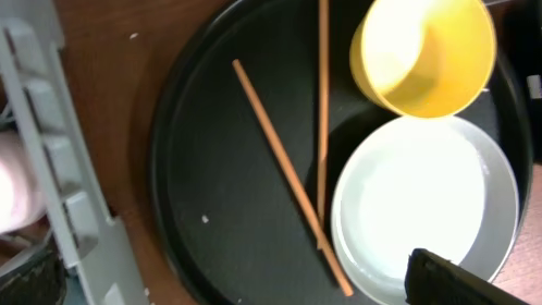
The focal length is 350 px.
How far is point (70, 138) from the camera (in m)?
0.249
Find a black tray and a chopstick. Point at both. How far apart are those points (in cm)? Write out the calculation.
Black tray: at (245, 258), depth ≈ 32.5 cm
Chopstick: at (274, 142), depth ≈ 31.9 cm
Gap across the image ≈ 11.0 cm
Depth gap = 32.5 - 31.9 = 0.6 cm
Total distance = √(gap across the image² + depth gap²) = √(11.0² + 0.6²) = 11.0 cm
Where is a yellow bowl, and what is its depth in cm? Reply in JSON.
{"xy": [425, 38], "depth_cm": 33.5}
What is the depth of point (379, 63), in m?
0.330
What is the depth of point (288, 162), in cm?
32.1
